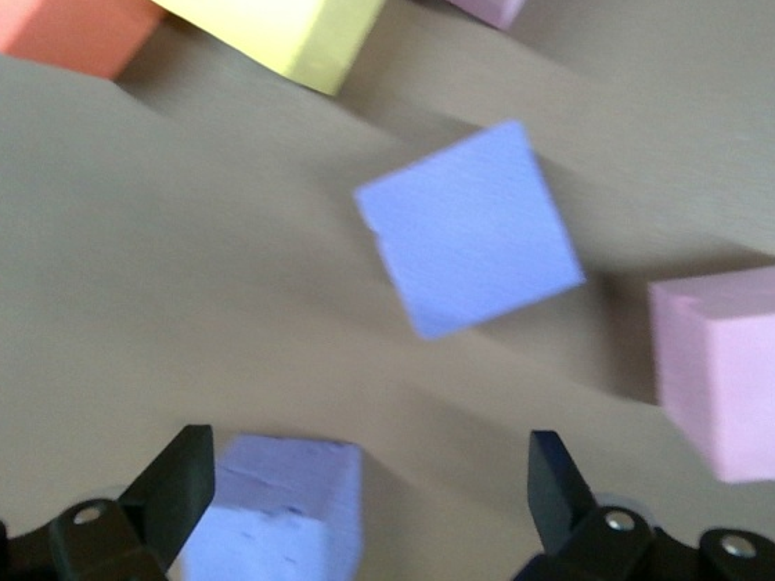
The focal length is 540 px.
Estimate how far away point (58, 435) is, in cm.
28.6
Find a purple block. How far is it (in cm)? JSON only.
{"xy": [768, 381], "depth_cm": 17.6}
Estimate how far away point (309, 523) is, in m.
0.210
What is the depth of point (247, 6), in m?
0.176
